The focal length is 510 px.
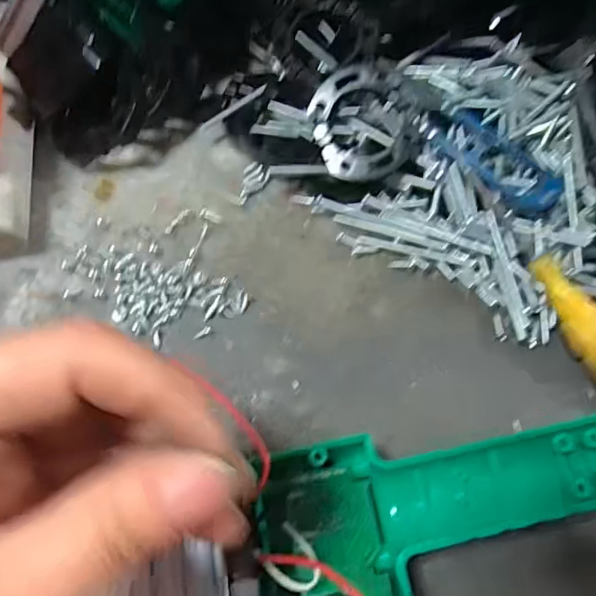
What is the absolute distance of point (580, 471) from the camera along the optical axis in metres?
0.199

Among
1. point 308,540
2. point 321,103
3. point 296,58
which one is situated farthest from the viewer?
point 296,58

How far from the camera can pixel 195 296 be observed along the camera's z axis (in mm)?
256

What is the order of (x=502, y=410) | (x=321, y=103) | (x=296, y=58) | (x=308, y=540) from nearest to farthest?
(x=308, y=540)
(x=502, y=410)
(x=321, y=103)
(x=296, y=58)

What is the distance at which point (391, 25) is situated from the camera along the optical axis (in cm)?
30.8

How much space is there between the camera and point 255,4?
30.7 centimetres

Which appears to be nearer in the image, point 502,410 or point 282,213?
point 502,410

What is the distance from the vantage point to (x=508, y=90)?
10.97 inches

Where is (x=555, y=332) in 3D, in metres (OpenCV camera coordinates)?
(0.127, 0.017, 0.251)

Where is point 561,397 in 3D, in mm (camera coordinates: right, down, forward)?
(127, 48, 245)

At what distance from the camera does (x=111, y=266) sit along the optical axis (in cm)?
25.8

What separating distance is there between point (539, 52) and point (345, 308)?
184 millimetres

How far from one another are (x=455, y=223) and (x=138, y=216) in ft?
0.554

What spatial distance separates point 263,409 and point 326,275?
77mm

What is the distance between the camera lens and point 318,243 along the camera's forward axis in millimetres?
273

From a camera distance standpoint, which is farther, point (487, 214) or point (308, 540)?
point (487, 214)

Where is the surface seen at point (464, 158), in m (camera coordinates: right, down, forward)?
(0.087, -0.073, 0.265)

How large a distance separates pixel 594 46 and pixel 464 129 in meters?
0.084

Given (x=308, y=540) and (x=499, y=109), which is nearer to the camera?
(x=308, y=540)

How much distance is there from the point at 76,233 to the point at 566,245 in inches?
10.00

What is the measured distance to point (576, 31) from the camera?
276mm

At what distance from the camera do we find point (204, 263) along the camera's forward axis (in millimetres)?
264

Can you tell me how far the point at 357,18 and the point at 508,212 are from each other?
0.136m
